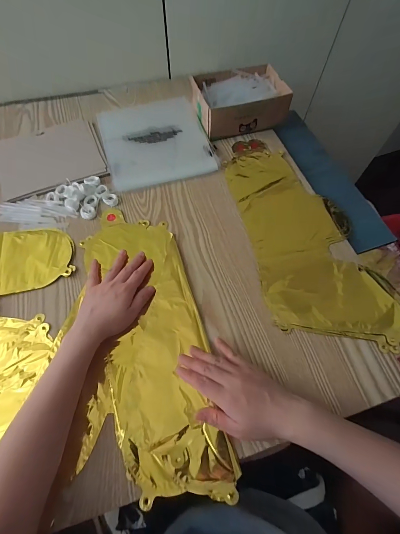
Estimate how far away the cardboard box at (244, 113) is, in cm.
57.9
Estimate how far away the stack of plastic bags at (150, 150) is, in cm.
55.6
